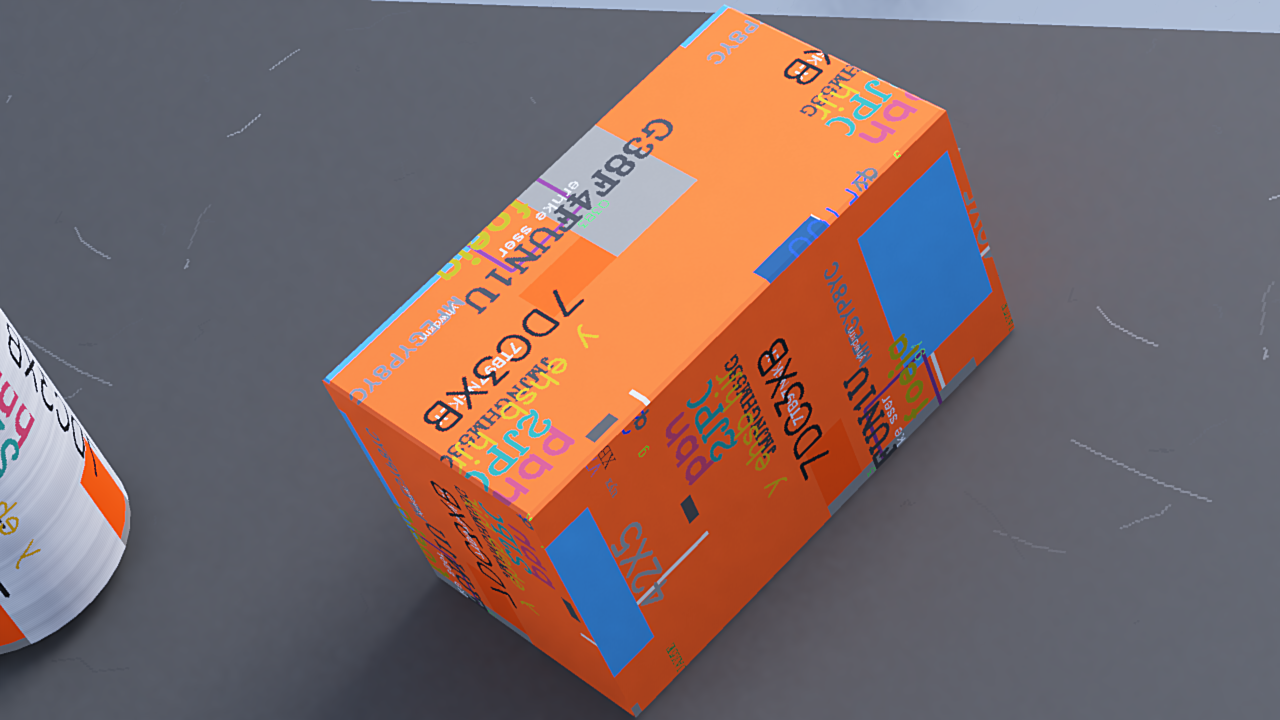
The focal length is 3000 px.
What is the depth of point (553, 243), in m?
0.628
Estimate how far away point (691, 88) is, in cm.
64.6
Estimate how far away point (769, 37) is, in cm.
64.9
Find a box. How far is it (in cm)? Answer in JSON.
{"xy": [680, 351], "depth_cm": 59.8}
